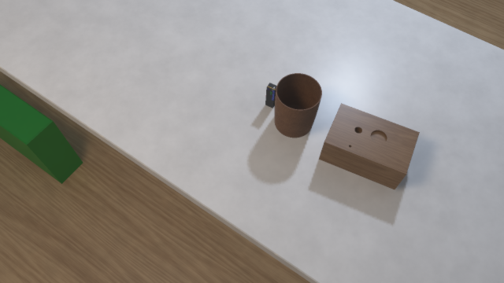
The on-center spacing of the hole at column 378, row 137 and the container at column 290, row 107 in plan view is 6.7 inches.
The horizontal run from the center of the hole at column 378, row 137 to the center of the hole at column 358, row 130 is 1.6 inches.
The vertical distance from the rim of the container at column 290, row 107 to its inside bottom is 4.0 inches.
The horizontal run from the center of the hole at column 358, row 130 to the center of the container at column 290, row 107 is 5.1 inches.
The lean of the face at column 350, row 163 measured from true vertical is 0 degrees.
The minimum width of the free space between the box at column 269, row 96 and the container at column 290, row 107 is 0.4 inches.
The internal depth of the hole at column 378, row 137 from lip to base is 0.2 inches.
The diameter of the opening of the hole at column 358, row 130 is 0.6 inches.
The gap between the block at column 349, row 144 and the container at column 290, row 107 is 1.4 inches.
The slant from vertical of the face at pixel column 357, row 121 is 90 degrees.
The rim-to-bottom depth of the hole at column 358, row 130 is 0.6 inches.
